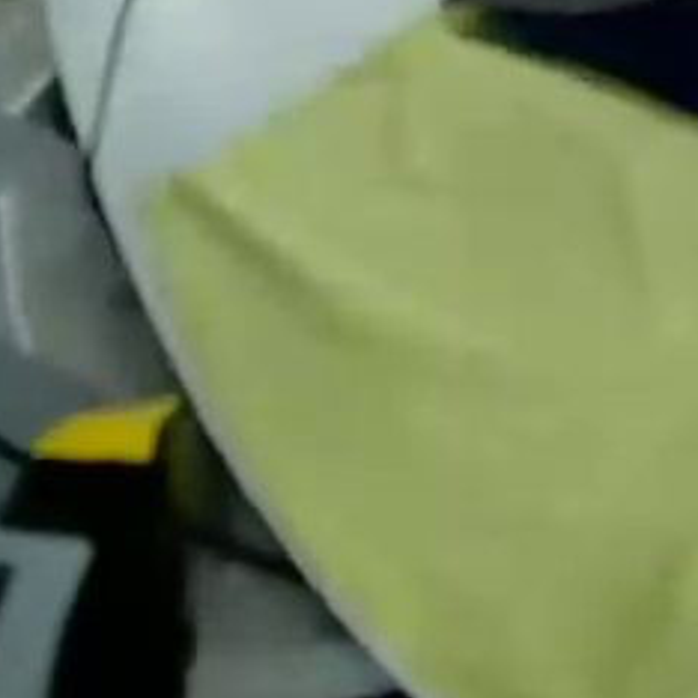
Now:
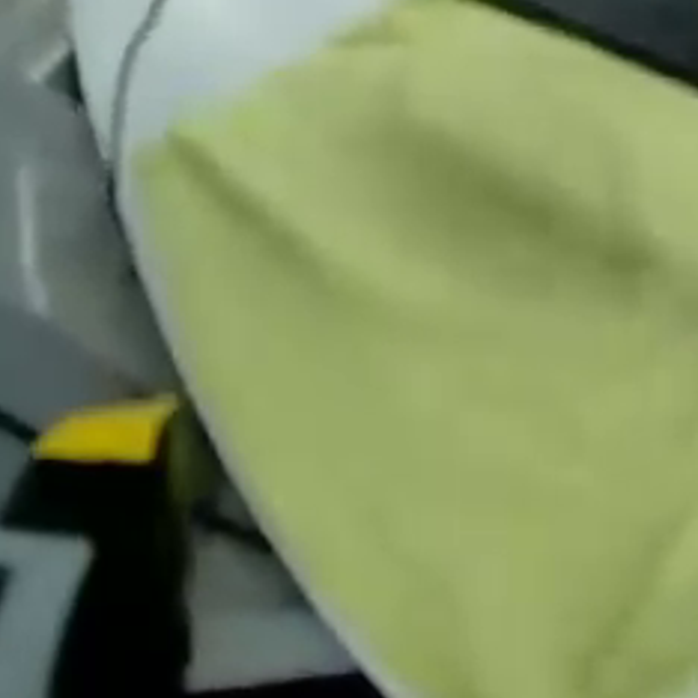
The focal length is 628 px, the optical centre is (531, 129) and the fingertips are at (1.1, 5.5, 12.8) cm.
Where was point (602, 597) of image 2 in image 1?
[620, 609]
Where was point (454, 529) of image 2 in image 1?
[475, 548]
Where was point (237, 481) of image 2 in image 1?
[258, 508]
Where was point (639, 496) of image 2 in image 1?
[650, 512]
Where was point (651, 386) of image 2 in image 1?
[656, 405]
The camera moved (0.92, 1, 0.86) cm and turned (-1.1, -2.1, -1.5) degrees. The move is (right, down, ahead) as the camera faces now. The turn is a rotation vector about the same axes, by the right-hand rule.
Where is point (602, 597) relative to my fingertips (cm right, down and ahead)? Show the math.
Same point in image 1: (620, 609)
Lens distortion: too large to triangulate
Depth ≈ 13.9 cm
Right of the camera ≈ 2.0 cm
Down from the camera ≈ 13.1 cm
From the fingertips = (right, down, depth) - fingertips = (2.0, 13.1, 13.9) - (1.1, 5.5, 12.8) = (0.9, 7.6, 1.1) cm
Between the fingers? no
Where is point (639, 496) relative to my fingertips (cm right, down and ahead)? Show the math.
Same point in image 1: (650, 512)
Lens distortion: too large to triangulate
Depth ≈ 16.0 cm
Right of the camera ≈ 3.2 cm
Down from the camera ≈ 10.8 cm
From the fingertips = (right, down, depth) - fingertips = (3.2, 10.8, 16.0) - (1.1, 5.5, 12.8) = (2.1, 5.3, 3.2) cm
Between the fingers? no
